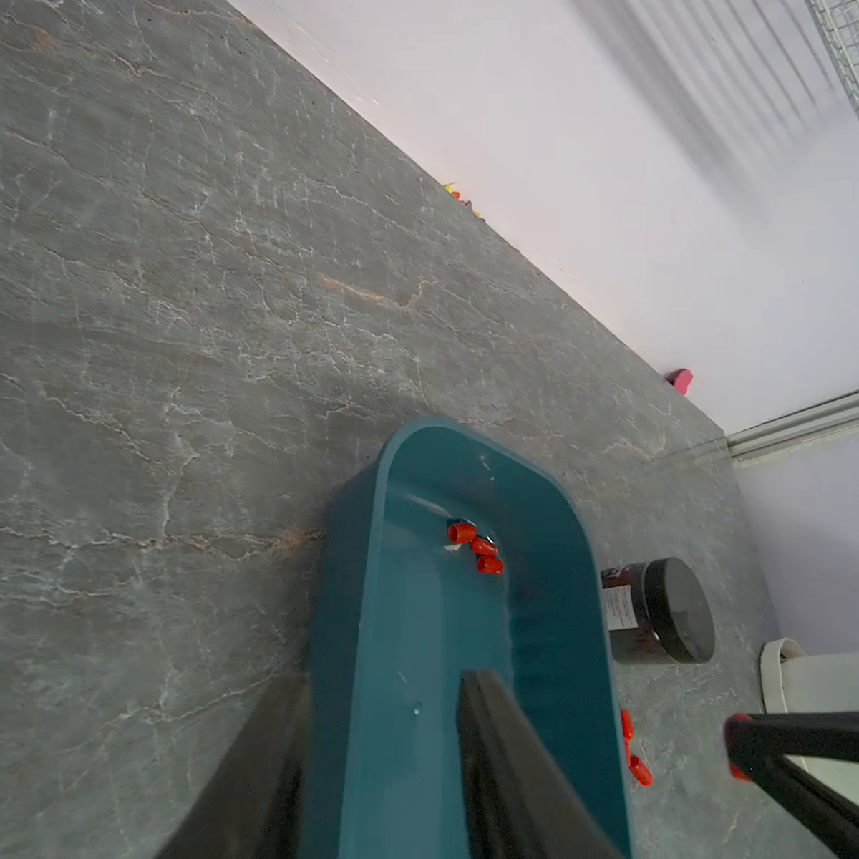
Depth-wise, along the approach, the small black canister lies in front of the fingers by 7.6 inches.
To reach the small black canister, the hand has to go right.
